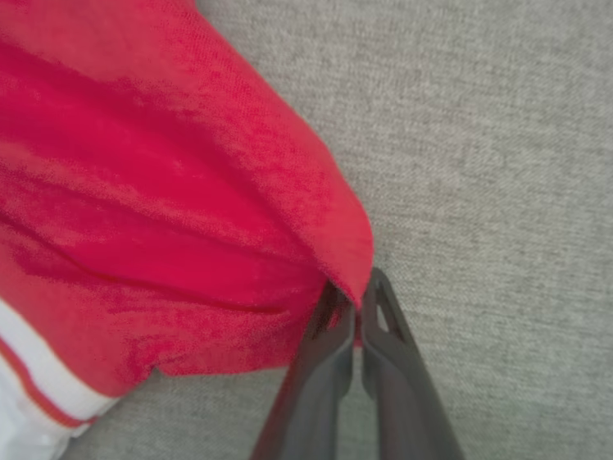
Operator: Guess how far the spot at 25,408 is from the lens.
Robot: 9.9 cm
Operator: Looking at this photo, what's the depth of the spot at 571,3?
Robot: 10.0 cm
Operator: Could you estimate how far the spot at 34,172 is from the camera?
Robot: 10.4 cm
